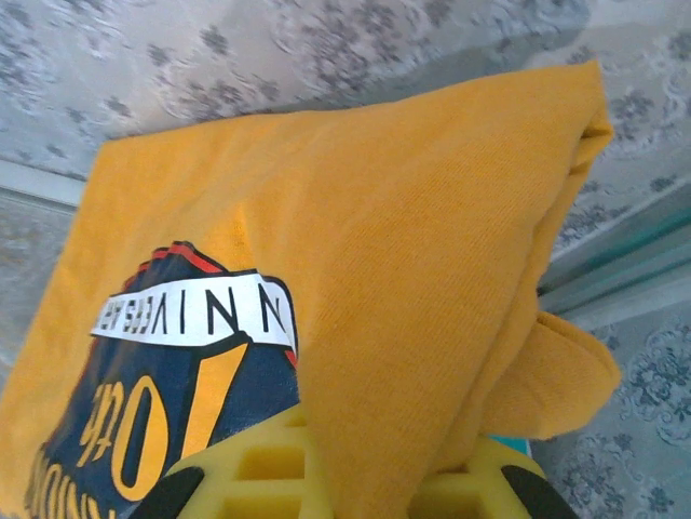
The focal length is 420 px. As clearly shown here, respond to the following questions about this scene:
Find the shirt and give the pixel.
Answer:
[356,249]

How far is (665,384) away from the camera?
0.23 metres

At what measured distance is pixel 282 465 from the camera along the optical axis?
71 mm

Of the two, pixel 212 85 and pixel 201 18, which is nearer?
pixel 201 18

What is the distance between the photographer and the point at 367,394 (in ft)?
0.22

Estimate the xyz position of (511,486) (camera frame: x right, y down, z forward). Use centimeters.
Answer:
(2.5, 3.4, 6.3)

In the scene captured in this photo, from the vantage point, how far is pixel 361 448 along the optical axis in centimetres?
6.5

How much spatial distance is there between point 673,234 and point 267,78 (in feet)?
0.74

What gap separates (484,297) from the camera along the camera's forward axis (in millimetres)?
70

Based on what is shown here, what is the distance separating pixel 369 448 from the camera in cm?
6.4

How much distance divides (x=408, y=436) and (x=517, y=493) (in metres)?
0.02

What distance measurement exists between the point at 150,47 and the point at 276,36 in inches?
2.49

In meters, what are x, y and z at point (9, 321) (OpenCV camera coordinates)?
(-0.204, 0.037, 0.252)

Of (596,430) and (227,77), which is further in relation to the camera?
(596,430)

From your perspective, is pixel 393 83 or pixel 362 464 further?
pixel 393 83

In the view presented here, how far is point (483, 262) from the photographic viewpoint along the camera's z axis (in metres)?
0.07

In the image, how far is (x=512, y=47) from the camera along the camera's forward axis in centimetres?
16.3

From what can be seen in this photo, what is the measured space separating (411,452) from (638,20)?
0.17 meters
